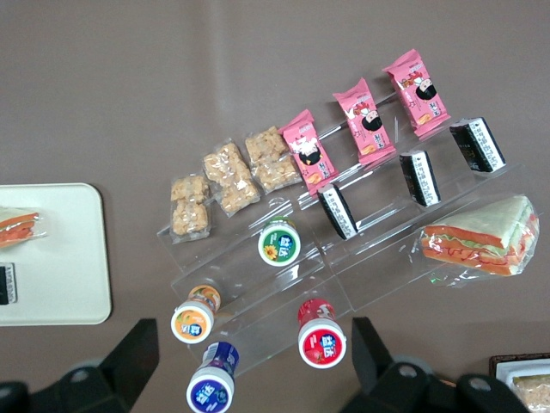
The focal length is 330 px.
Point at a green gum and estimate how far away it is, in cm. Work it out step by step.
Location: (280, 243)
Opposite edges: (258, 241), (300, 241)
Size in the image = 300 - 258 = 42 px
Real size: about 5.5 cm
Depth = focal length * real size / size in the image = 330 * 5.5 / 42 = 43.2 cm
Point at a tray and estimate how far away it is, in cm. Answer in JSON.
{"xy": [76, 257], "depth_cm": 61.4}
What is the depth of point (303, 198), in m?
0.59
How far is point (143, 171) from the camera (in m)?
0.59
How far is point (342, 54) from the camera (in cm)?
56.2
